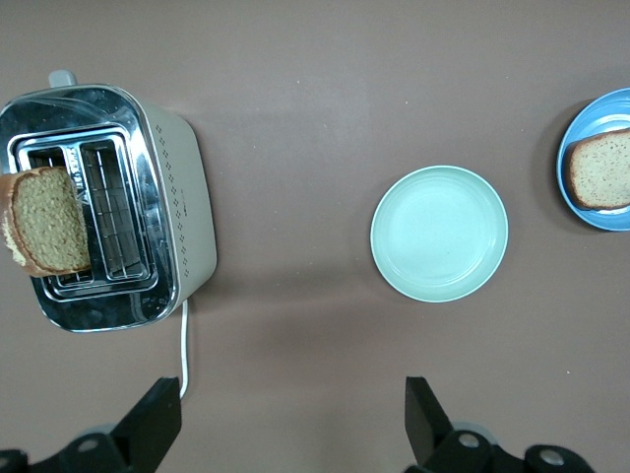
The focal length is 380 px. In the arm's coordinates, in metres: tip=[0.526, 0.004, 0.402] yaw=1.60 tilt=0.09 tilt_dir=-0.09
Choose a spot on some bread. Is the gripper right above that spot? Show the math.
Bread: at (44, 236)
Spot straight below the gripper: (314, 233)
Gap right in the image: about -0.252 m
Gap up in the image: about 0.035 m
Image right, in the arm's axes = (cos(yaw), sin(yaw)) = (cos(1.60), sin(1.60)) = (-0.029, 1.000)
Image up, in the arm's axes = (-sin(yaw), cos(yaw)) = (-1.000, -0.029)
Move = gap right * image right + gap up * image up = -0.252 * (-0.029, 1.000) + 0.035 * (-1.000, -0.029) = (-0.028, -0.253) m
New position = tip + move = (0.526, 0.004) + (-0.028, -0.253) = (0.498, -0.249) m
Length of the move = sqrt((-0.028)^2 + (-0.253)^2) = 0.255 m
Lined up (within 0.02 m)? 0.255 >= 0.02, so no
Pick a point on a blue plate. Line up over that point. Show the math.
Blue plate: at (438, 236)
Spot straight below the gripper: (314, 233)
Gap right in the image: about 0.184 m
Gap up in the image: about -0.007 m
Image right, in the arm's axes = (cos(yaw), sin(yaw)) = (cos(1.60), sin(1.60)) = (-0.029, 1.000)
Image up, in the arm's axes = (-sin(yaw), cos(yaw)) = (-1.000, -0.029)
Move = gap right * image right + gap up * image up = 0.184 * (-0.029, 1.000) + (-0.007) * (-1.000, -0.029) = (0.002, 0.184) m
New position = tip + move = (0.526, 0.004) + (0.002, 0.184) = (0.528, 0.188) m
Length of the move = sqrt(0.002^2 + 0.184^2) = 0.184 m
Lined up already (within 0.02 m)? 0.184 >= 0.02, so no
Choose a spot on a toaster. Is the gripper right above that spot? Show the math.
Toaster: at (128, 152)
Spot straight below the gripper: (314, 233)
Gap right in the image: about -0.176 m
Gap up in the image: about 0.112 m
Image right, in the arm's axes = (cos(yaw), sin(yaw)) = (cos(1.60), sin(1.60)) = (-0.029, 1.000)
Image up, in the arm's axes = (-sin(yaw), cos(yaw)) = (-1.000, -0.029)
Move = gap right * image right + gap up * image up = -0.176 * (-0.029, 1.000) + 0.112 * (-1.000, -0.029) = (-0.107, -0.179) m
New position = tip + move = (0.526, 0.004) + (-0.107, -0.179) = (0.419, -0.175) m
Length of the move = sqrt((-0.107)^2 + (-0.179)^2) = 0.209 m
Lined up (within 0.02 m)? 0.209 >= 0.02, so no
